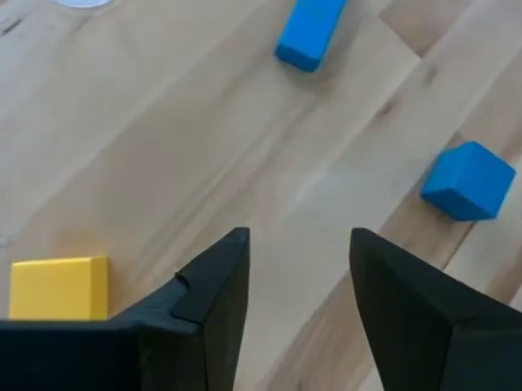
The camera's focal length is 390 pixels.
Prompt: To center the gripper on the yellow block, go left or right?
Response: Left.

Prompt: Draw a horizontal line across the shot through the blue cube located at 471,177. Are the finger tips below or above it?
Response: Below.

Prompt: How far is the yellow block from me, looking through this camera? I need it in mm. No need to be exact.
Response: Approx. 152 mm.

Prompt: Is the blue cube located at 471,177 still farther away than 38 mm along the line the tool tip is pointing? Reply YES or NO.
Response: YES.

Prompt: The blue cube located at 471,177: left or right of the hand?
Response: Right.

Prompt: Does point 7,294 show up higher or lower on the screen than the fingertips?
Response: Lower.

